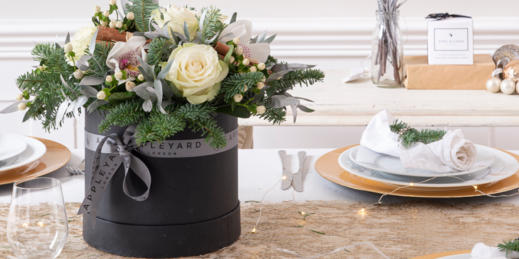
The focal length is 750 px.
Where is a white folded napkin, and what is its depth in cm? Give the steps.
Pixel: (419, 151)
Edges: (362, 135), (475, 160)
Apparent span = √((475 - 362)² + (160 - 135)²) = 116 px
Real span ≈ 18.7 cm
Depth = focal length × real span / apparent span = 750 × 18.7 / 116 = 120.9 cm
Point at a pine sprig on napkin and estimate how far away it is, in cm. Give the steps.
Pixel: (415, 134)
Edges: (391, 131), (442, 137)
Apparent span = √((442 - 391)² + (137 - 131)²) = 51 px
Real span ≈ 8.7 cm
Depth = focal length × real span / apparent span = 750 × 8.7 / 51 = 127.9 cm
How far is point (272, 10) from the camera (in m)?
2.75
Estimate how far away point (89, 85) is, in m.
0.98
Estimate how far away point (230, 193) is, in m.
1.07
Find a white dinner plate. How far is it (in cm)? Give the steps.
Pixel: (399, 168)
Edges: (350, 157), (491, 164)
Apparent span = √((491 - 350)² + (164 - 157)²) = 141 px
Real span ≈ 24.2 cm
Depth = focal length × real span / apparent span = 750 × 24.2 / 141 = 128.7 cm
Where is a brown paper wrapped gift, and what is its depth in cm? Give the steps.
Pixel: (447, 74)
Edges: (406, 74), (491, 73)
Apparent span = √((491 - 406)² + (74 - 73)²) = 85 px
Real span ≈ 23.4 cm
Depth = focal length × real span / apparent span = 750 × 23.4 / 85 = 206.5 cm
